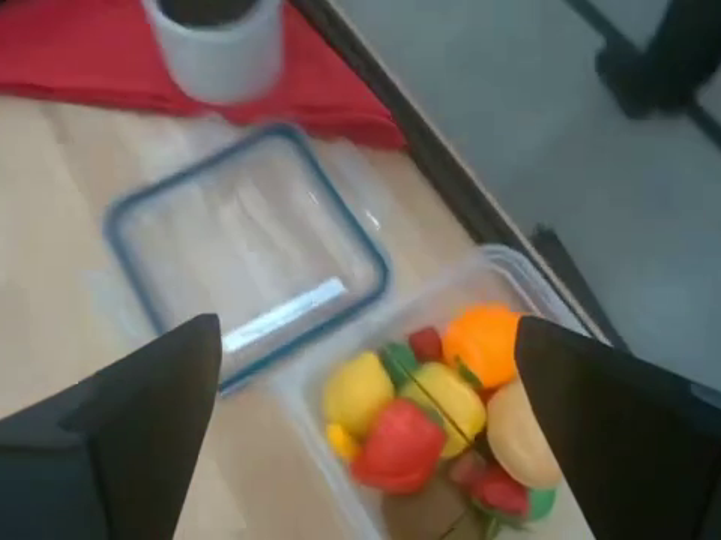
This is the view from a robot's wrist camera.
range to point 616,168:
145.3 cm
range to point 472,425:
29.5 cm
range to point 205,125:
38.9 cm
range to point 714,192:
146.6 cm
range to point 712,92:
159.2 cm
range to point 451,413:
29.4 cm
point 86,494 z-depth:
5.8 cm
